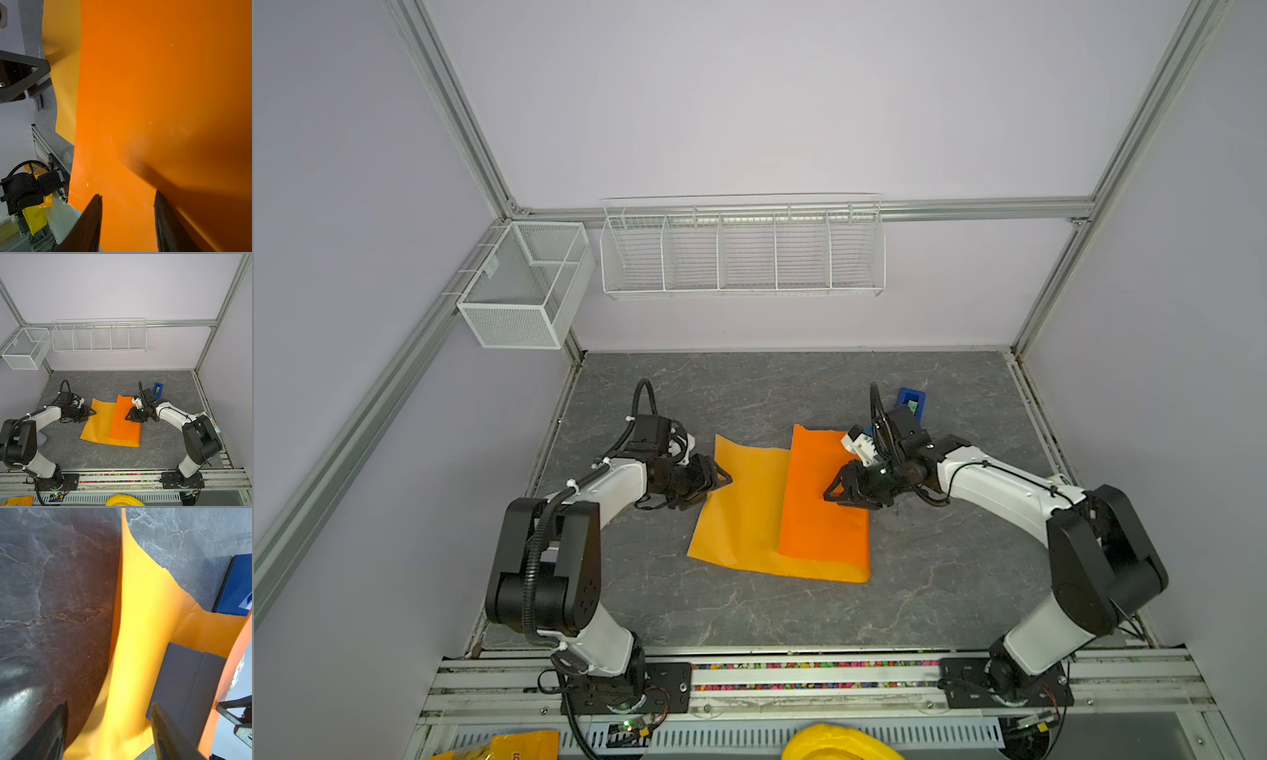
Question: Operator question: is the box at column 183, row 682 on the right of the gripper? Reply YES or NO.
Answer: YES

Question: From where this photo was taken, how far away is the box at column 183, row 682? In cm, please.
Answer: 21.0

